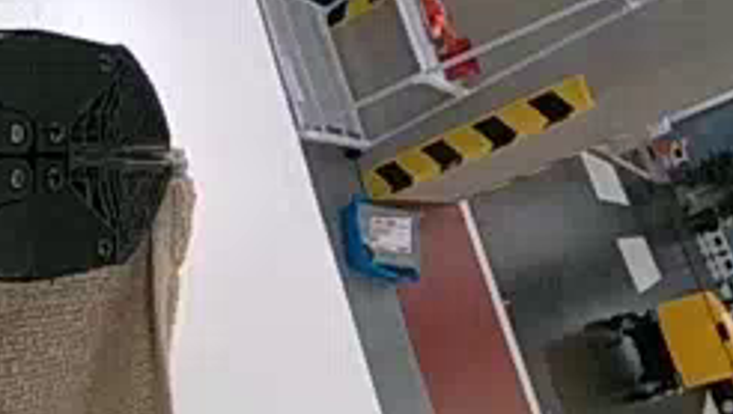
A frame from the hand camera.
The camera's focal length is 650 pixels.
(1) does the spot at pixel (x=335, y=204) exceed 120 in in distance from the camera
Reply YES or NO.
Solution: NO
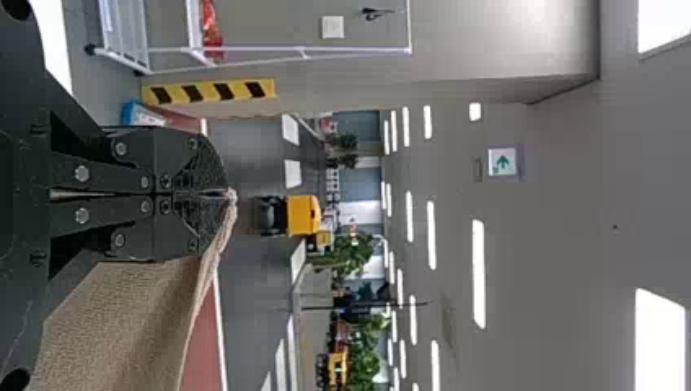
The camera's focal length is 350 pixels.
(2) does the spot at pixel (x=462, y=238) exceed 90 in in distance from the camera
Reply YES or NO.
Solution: YES
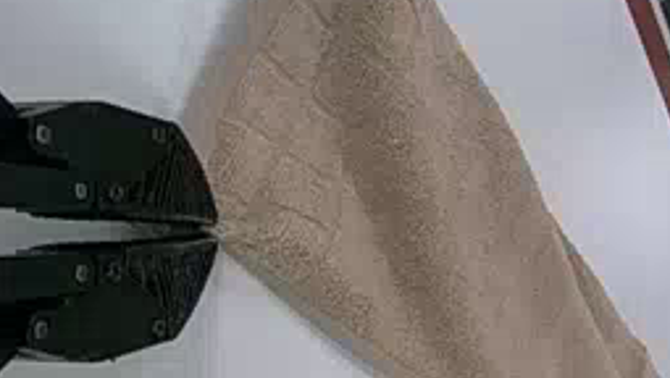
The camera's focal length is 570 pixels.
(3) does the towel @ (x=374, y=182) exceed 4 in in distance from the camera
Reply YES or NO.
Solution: YES
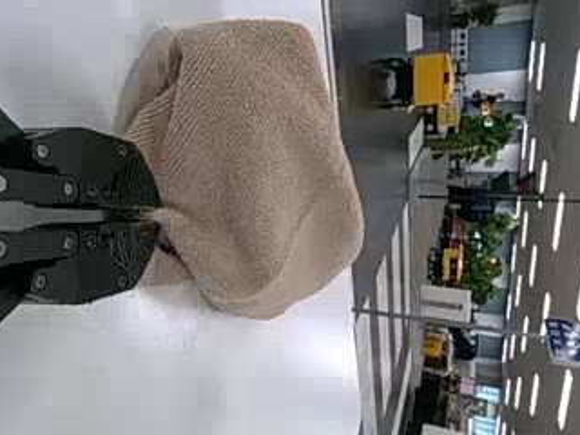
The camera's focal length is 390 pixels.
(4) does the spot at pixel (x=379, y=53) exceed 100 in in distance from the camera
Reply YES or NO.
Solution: YES
